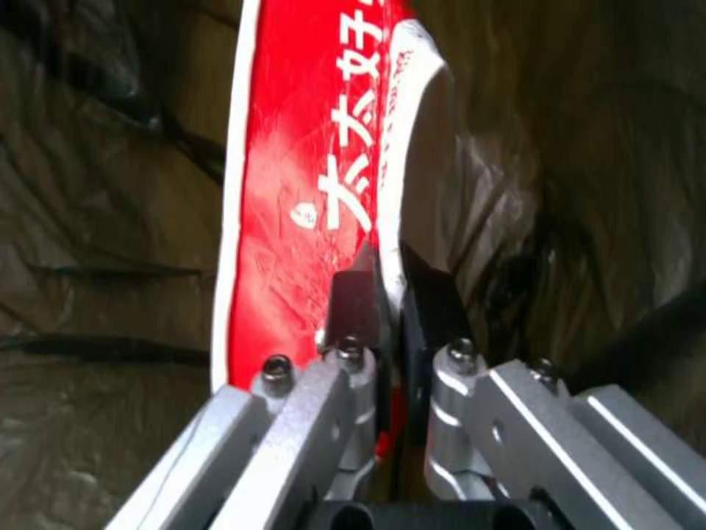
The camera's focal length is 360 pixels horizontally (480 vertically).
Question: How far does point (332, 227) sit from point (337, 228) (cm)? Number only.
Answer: 0.2

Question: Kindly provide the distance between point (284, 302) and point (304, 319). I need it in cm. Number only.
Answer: 1.0

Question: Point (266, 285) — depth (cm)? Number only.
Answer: 14.6

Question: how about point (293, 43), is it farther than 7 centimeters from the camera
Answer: yes

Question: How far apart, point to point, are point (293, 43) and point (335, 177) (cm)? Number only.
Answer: 5.1

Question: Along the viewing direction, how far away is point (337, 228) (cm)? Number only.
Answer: 14.3

